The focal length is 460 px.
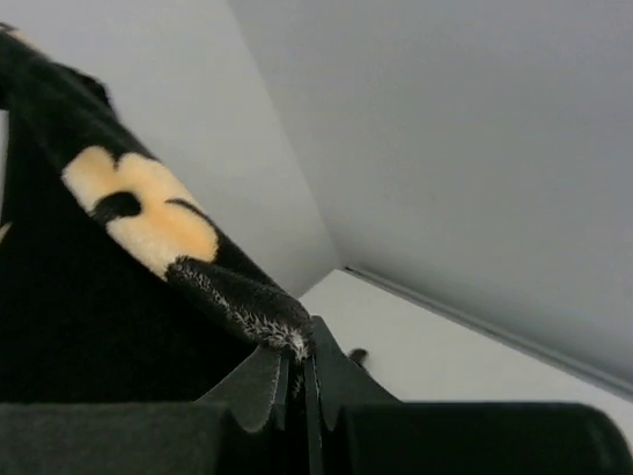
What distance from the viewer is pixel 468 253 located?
0.734 metres

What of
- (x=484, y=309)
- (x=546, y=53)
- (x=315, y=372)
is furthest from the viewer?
(x=484, y=309)

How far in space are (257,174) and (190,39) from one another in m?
0.283

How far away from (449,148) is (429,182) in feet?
0.262

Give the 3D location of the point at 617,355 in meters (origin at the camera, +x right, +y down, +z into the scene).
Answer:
(0.403, 0.158, 0.609)

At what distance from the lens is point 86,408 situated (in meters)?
0.034

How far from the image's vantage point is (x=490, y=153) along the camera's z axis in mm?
593

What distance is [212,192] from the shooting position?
3.002ft

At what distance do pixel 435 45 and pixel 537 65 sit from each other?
130 mm

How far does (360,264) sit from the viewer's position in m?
1.052

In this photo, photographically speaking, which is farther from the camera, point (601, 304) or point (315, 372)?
point (601, 304)

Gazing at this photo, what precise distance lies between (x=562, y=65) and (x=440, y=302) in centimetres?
49.7

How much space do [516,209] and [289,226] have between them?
1.753 feet

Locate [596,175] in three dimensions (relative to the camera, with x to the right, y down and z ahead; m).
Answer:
(0.303, -0.067, 0.499)

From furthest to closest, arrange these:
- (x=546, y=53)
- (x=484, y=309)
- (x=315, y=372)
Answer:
(x=484, y=309) > (x=546, y=53) > (x=315, y=372)

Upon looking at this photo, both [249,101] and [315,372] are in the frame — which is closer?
[315,372]

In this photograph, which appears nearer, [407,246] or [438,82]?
[438,82]

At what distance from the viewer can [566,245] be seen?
579 millimetres

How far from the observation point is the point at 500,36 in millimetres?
496

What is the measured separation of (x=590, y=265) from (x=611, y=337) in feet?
0.375

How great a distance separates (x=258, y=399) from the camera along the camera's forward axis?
0.260ft

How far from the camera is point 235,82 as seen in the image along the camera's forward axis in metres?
0.896

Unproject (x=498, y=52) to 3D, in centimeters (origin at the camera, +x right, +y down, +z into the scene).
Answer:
(19.9, -20.2, 50.9)
